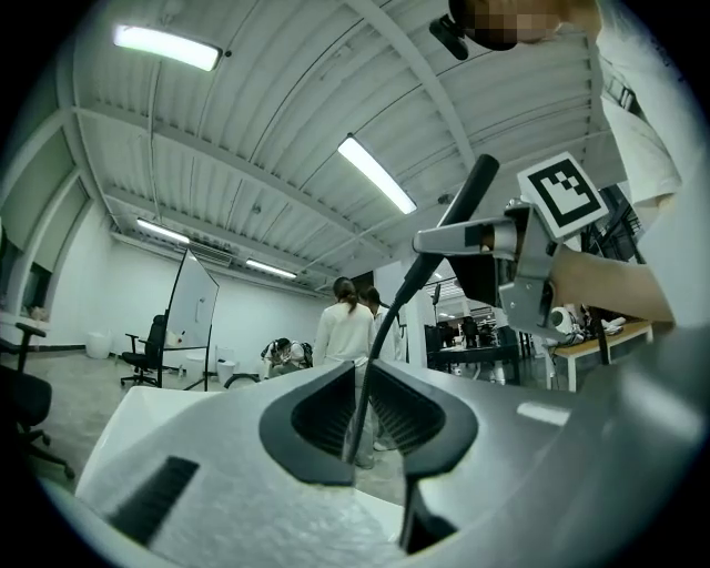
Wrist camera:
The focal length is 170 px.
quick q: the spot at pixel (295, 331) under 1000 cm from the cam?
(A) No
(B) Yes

B

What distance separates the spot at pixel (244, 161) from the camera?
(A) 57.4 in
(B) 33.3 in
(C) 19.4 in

A

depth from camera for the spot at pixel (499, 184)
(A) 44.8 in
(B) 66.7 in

B

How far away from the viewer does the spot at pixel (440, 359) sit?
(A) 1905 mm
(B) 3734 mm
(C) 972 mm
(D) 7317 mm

A

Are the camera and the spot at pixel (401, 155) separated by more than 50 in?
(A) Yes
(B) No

A

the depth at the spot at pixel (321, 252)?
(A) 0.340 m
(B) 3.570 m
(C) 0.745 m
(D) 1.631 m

B

